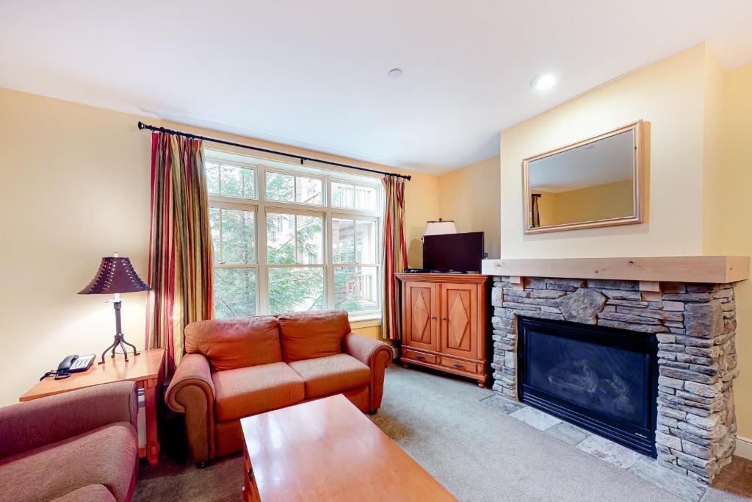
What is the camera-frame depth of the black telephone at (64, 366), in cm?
200.8
